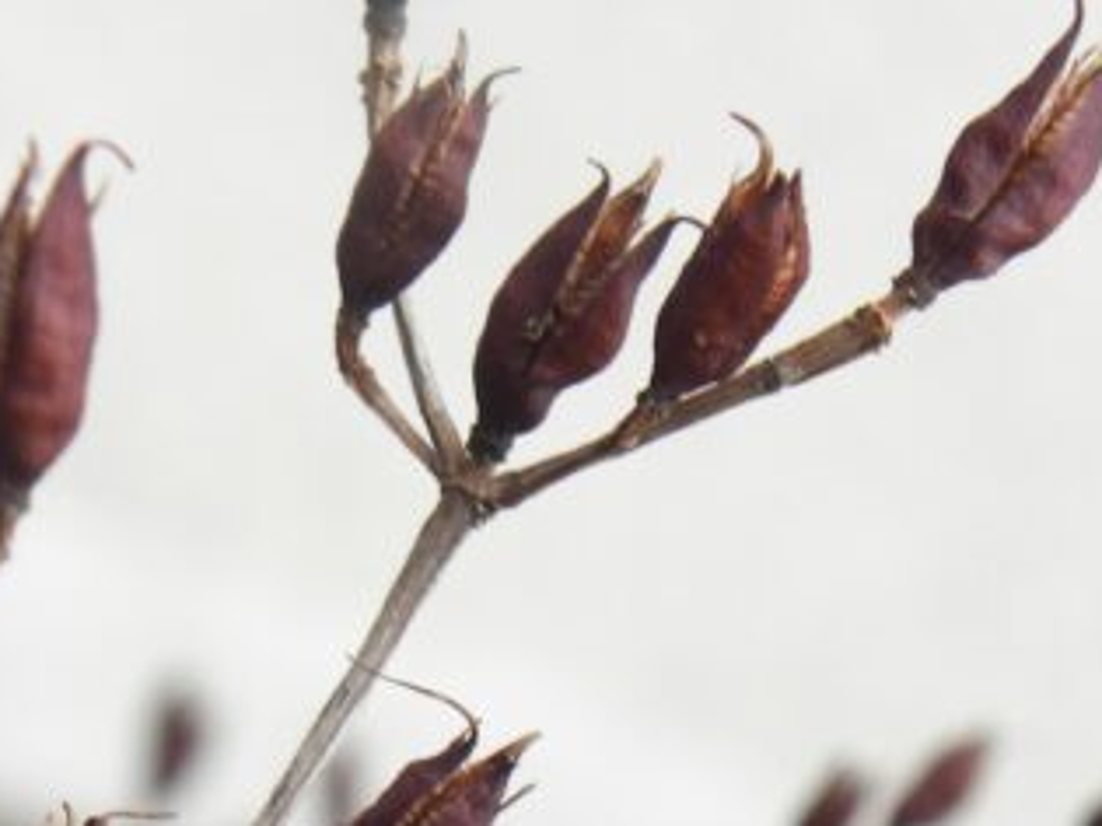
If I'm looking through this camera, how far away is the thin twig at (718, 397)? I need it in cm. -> approximately 10.1 cm
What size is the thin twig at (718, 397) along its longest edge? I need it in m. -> approximately 0.010 m
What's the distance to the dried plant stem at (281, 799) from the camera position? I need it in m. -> approximately 0.098 m
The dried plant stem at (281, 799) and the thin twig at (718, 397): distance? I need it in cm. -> approximately 1.4 cm
